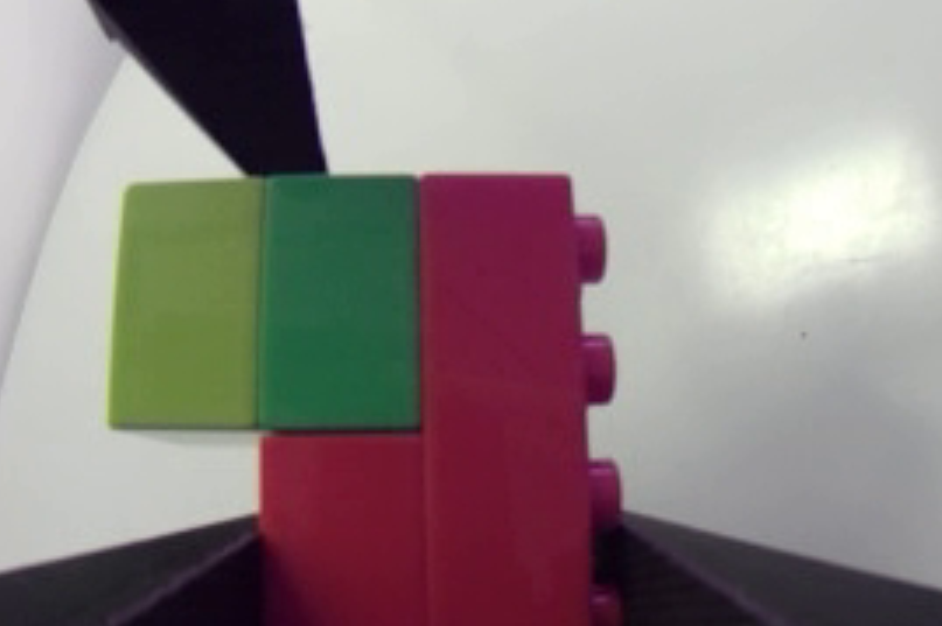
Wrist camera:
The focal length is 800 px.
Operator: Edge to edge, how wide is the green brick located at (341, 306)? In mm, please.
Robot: 16 millimetres
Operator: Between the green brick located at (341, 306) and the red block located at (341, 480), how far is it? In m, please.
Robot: 0.019 metres
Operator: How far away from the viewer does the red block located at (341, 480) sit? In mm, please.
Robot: 81 millimetres
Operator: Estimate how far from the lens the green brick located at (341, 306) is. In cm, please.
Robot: 8.5 centimetres
